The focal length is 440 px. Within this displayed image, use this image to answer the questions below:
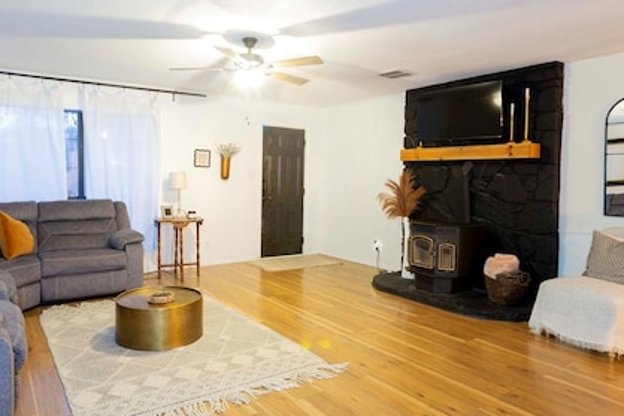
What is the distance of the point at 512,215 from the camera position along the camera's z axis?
481 centimetres

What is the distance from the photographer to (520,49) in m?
3.92

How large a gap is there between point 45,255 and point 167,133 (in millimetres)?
2208

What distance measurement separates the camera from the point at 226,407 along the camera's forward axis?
2.49 m

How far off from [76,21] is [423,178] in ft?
13.6

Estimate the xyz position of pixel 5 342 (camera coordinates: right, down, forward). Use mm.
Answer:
(-1388, 605, 1910)

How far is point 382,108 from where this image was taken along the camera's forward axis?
617 centimetres

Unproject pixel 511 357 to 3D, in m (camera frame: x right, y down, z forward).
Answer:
(1.43, 1.08, 3.39)

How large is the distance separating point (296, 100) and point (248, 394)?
14.9 ft

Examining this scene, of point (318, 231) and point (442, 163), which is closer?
point (442, 163)

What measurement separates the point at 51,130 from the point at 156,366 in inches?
129

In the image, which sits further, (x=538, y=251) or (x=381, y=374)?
(x=538, y=251)

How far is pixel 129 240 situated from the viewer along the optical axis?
176 inches

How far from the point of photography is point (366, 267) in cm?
636

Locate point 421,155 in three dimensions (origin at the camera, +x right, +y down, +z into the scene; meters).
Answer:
(1.30, -0.64, 5.41)

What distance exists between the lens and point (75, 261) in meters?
4.14

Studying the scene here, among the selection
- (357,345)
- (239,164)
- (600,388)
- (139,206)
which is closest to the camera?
(600,388)

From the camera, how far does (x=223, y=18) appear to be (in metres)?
3.00

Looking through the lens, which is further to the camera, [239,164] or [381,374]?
[239,164]

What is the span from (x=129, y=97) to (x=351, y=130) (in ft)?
10.5

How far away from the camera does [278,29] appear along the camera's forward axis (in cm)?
322

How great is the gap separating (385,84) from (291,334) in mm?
3164

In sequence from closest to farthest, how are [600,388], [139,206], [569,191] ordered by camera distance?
[600,388]
[569,191]
[139,206]
